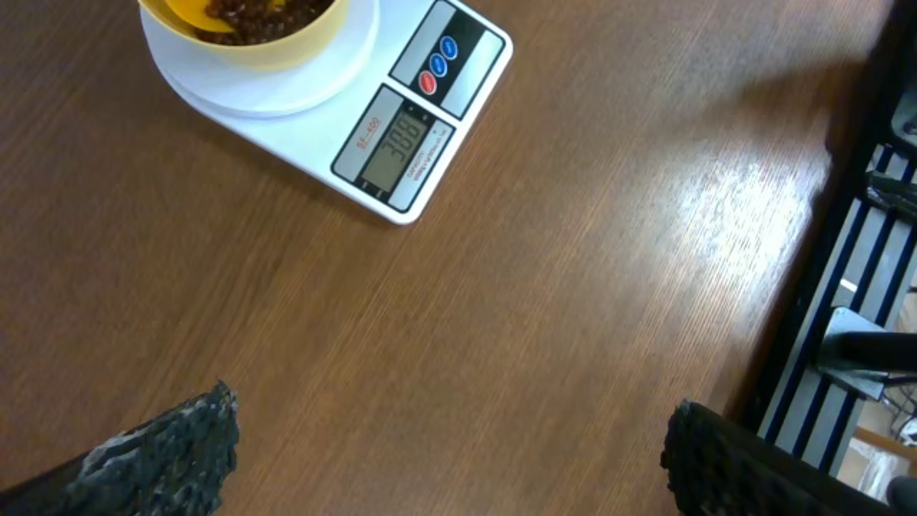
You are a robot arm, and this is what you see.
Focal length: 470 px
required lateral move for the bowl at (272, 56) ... left
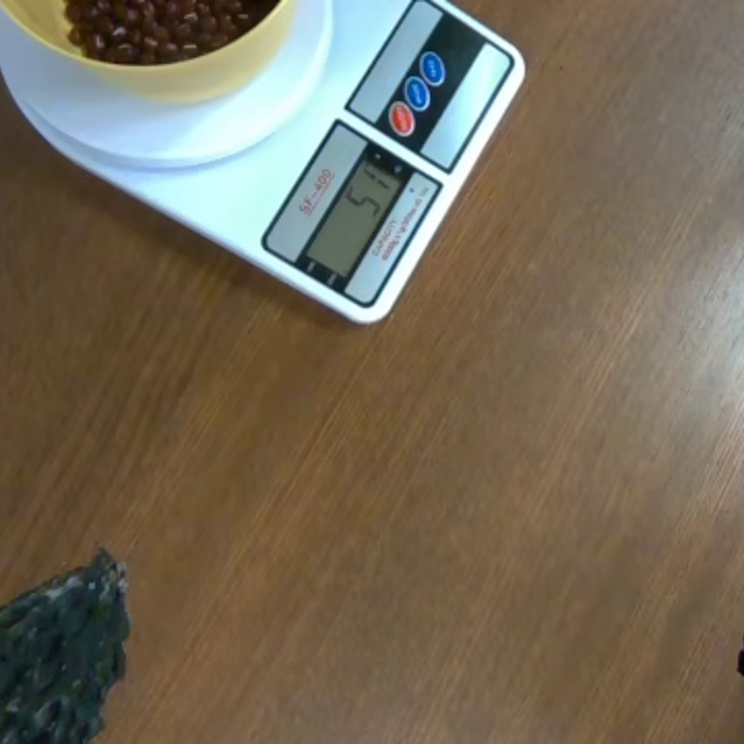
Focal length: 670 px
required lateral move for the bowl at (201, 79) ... left
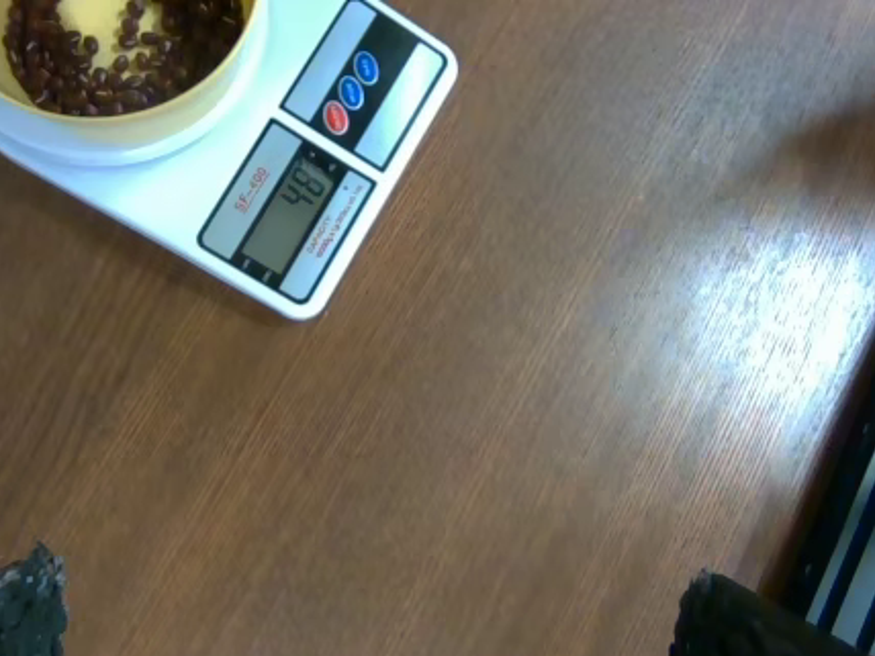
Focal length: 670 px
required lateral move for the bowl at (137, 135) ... left
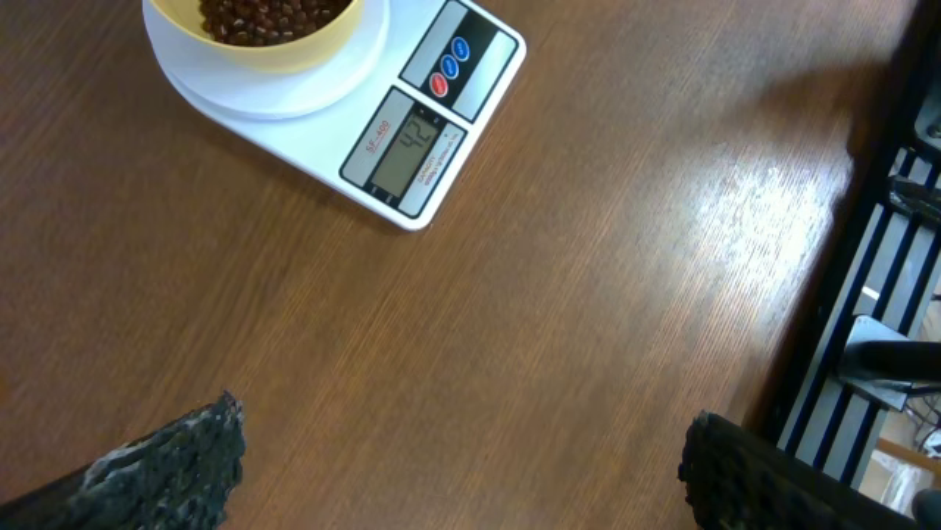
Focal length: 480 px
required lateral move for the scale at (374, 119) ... left
